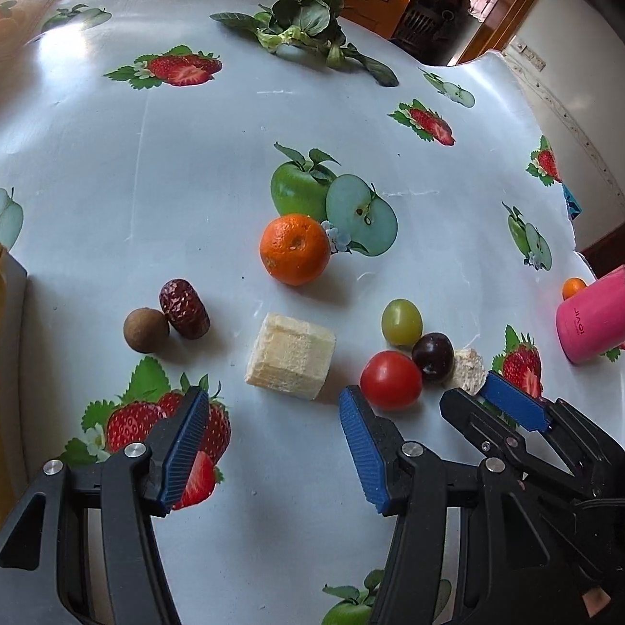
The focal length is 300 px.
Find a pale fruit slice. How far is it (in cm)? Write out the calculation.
Location: (292, 352)
Edges: (254, 346), (329, 366)
Apparent size = √((329 − 254)² + (366 − 346)²) = 78 px
Real size ≈ 3.2 cm
Distance from the camera = focal length × real size ÷ apparent size = 300 × 3.2 ÷ 78 = 12.3 cm
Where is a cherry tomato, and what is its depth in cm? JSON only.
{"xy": [390, 378], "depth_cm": 12.9}
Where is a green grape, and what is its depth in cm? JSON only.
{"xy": [401, 318], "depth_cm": 14.9}
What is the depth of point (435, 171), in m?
0.213
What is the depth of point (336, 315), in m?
0.160
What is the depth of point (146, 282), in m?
0.142
